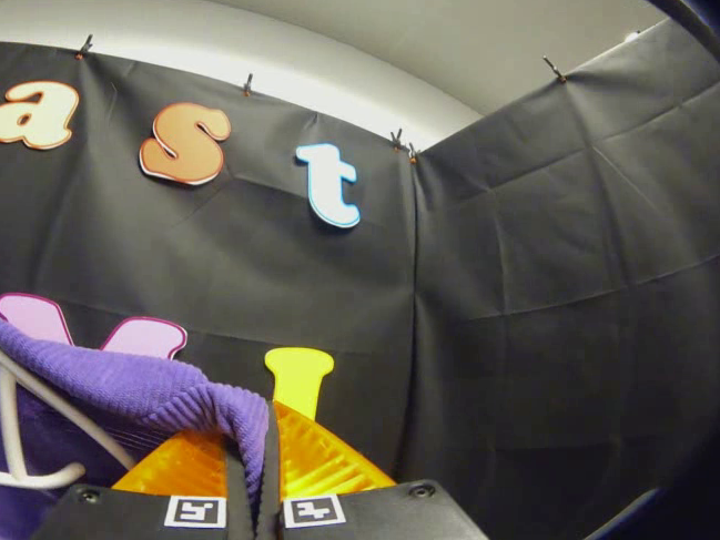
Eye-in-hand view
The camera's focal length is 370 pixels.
what is distance of the spot at [233, 362] to the camera
Roughly is fine.
Answer:
59 cm
Which lies at a shorter distance from the camera: the spot at [36, 298] or the spot at [466, 141]?
Answer:
The spot at [36, 298]
Checking: how far is the spot at [392, 63] from my camera right now? Roughly is fine.
Answer:
198 cm
Tell me the distance between the camera and the spot at [243, 363]. Roughly is fine.
Answer:
61 cm
